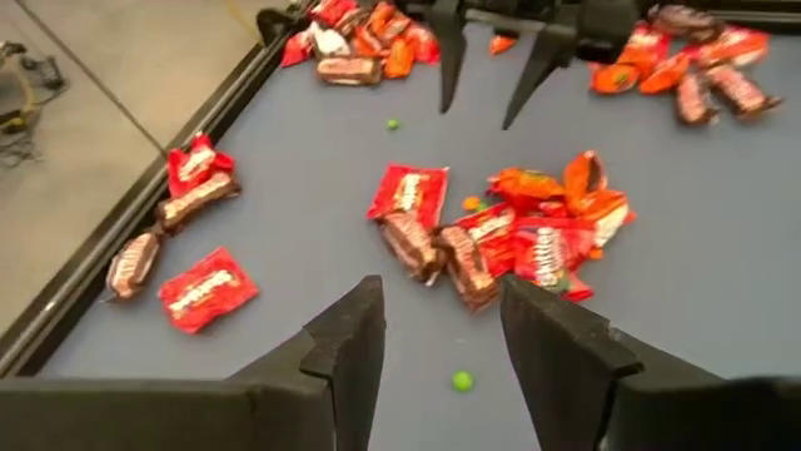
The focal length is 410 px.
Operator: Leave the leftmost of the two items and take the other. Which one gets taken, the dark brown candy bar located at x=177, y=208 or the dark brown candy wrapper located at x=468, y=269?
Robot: The dark brown candy wrapper
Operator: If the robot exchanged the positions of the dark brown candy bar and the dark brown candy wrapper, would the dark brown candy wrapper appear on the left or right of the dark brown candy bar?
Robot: Left
